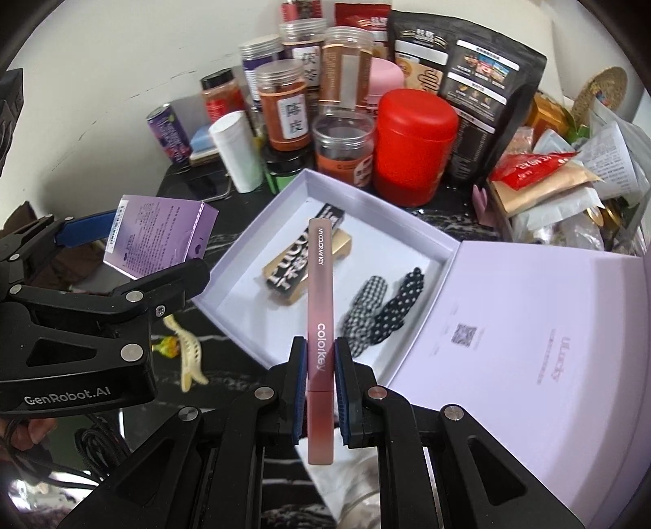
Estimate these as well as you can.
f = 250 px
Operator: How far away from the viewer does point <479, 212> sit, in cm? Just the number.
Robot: 31.4
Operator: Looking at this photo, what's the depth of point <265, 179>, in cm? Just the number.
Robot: 39.4
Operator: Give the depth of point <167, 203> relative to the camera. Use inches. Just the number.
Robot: 4.6
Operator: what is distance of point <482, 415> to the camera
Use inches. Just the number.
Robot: 5.0
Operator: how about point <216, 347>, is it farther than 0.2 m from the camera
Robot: Yes.
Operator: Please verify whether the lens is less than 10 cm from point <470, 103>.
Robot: No.
